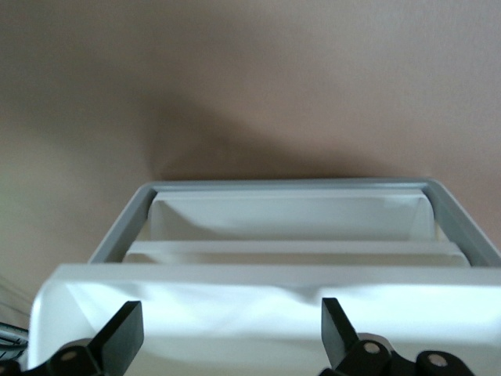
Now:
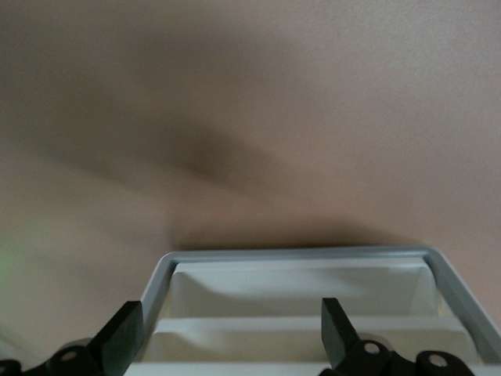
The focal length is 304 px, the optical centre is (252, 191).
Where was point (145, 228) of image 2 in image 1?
[124, 154]
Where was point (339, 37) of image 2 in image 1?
out of view
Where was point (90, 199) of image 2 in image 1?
[62, 118]
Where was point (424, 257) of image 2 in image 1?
[423, 188]
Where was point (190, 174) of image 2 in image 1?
[170, 88]
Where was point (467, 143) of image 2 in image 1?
[482, 50]
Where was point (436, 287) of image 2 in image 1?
[434, 218]
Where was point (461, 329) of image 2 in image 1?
[458, 253]
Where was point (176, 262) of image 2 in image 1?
[156, 190]
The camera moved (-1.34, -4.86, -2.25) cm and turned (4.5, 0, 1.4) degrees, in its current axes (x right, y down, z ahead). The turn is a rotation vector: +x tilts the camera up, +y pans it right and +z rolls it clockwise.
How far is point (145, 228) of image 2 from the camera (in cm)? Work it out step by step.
In image 1: (124, 154)
Lens distortion: small
With the camera's turn undone = (124, 154) rotated by (-4.5, 0, -1.4) degrees = (124, 181)
Disparity in y = 181 - 228 = -47 px
Pixels from centre = 181 - 191 = -10 px
Depth = (focal length × move down - pixels from centre × move ahead) / disparity = (304 × (-4.86) - (-10) × (-2.25)) / (-47) = (-1477.44 - 22.5) / (-47) = -1499.94 / (-47) = 31.9 cm
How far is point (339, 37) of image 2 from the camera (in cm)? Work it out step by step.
In image 1: out of view, so can't triangulate
Depth ≈ 21.3 cm
